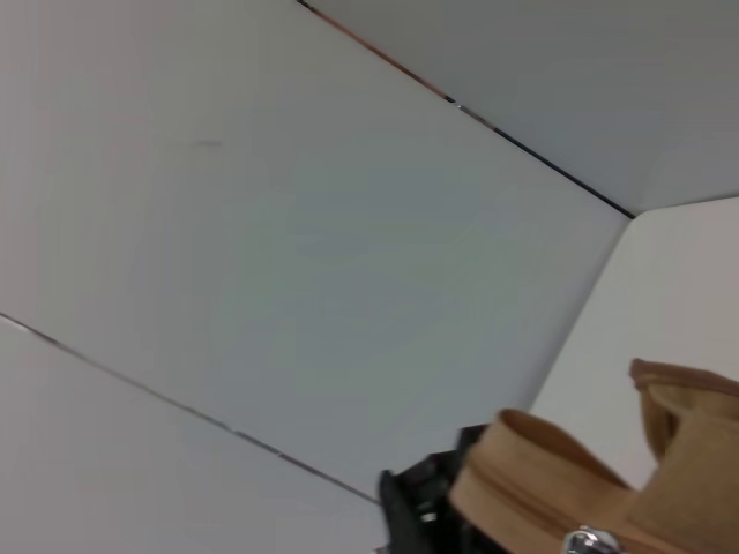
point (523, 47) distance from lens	58.0 cm.
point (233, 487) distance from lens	70.6 cm.
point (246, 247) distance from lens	70.1 cm.
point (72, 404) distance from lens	67.5 cm.
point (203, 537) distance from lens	70.2 cm.
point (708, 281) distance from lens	58.7 cm.
